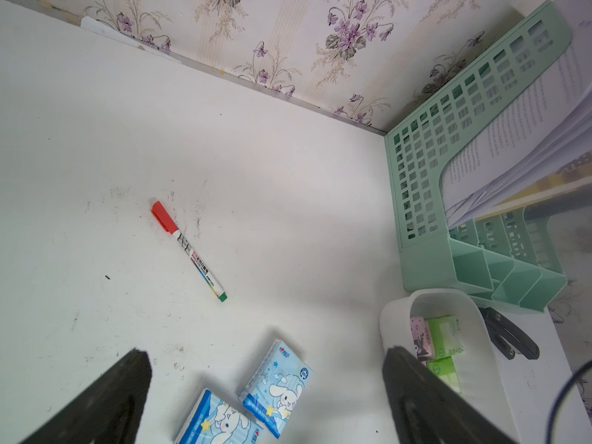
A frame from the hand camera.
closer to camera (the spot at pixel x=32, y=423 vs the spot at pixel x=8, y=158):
the spot at pixel x=32, y=423
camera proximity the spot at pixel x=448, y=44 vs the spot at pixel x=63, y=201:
the spot at pixel x=63, y=201
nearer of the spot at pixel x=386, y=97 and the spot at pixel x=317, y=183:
the spot at pixel x=317, y=183
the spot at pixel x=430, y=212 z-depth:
0.45 meters
